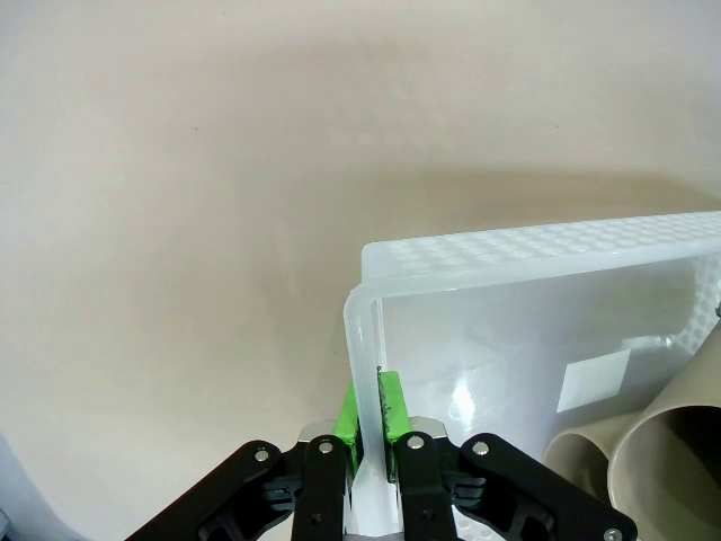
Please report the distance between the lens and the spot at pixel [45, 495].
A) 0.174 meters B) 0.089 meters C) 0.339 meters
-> C
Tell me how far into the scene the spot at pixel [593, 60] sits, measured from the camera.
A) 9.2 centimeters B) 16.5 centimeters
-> B
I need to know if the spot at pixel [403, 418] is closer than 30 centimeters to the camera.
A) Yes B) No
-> A
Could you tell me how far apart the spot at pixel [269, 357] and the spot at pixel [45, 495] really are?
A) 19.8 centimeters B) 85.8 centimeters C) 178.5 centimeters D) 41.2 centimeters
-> D
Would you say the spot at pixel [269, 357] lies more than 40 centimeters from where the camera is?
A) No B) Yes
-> A
